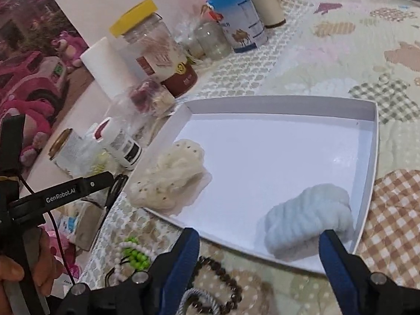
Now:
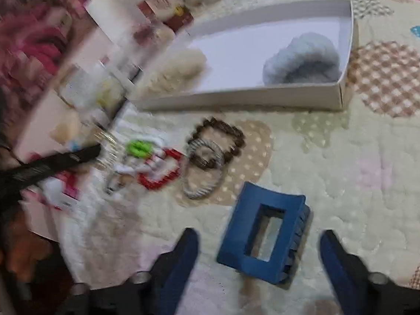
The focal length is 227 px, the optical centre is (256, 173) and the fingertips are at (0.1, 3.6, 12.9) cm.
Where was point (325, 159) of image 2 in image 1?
out of view
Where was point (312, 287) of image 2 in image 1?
out of view
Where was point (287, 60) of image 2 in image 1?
[292, 236]
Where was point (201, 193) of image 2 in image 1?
out of view
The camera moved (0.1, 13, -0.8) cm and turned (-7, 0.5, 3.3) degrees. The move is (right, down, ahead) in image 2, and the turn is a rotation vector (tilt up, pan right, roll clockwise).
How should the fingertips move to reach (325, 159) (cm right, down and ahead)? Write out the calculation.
In image 1: out of view, so can't triangulate
Depth ≈ 18.5 cm
Right of the camera ≈ 5.8 cm
Down from the camera ≈ -1.2 cm
Offset = (right, down, depth) - fingertips = (5.8, -1.2, 18.5) - (0.1, 3.6, 12.9) = (5.7, -4.8, 5.6) cm
Is that point where the fingertips would close? no
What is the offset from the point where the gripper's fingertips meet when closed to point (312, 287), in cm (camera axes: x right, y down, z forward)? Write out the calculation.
In image 1: out of view, so can't triangulate
Depth ≈ 14.4 cm
Right of the camera ≈ 4.0 cm
Down from the camera ≈ 8.1 cm
Offset = (right, down, depth) - fingertips = (4.0, 8.1, 14.4) - (0.1, 3.6, 12.9) = (3.9, 4.5, 1.5) cm
Is that point where the fingertips would close? no
